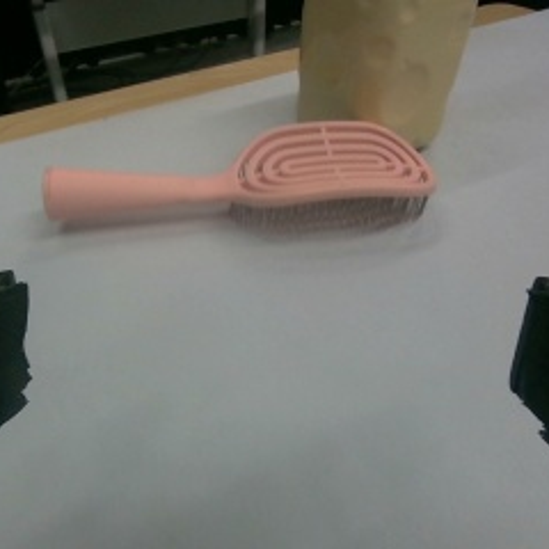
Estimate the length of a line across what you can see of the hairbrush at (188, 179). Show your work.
Real span ≈ 21.5 cm
Edge pixels: (43, 184), (430, 172)
Apparent span = √((430 − 43)² + (184 − 172)²) = 387 px
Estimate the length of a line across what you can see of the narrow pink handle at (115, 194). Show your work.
Real span ≈ 9.8 cm
Edge pixels: (44, 194), (223, 194)
Apparent span = 223 − 44 = 179 px
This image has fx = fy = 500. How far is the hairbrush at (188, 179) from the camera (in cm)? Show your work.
Depth = focal length × real span ÷ apparent span = 500 × 21.5 ÷ 387 = 27.8 cm
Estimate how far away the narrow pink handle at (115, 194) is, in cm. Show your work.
Depth = focal length × real span ÷ apparent span = 500 × 9.8 ÷ 179 = 27.4 cm
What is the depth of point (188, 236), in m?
0.289
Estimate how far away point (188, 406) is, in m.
0.207
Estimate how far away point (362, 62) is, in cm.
28.8
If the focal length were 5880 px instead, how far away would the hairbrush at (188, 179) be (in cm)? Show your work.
Depth = focal length × real span ÷ apparent span = 5880 × 21.5 ÷ 387 = 326.7 cm
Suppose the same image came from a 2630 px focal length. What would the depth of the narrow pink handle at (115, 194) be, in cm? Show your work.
Depth = focal length × real span ÷ apparent span = 2630 × 9.8 ÷ 179 = 144.0 cm
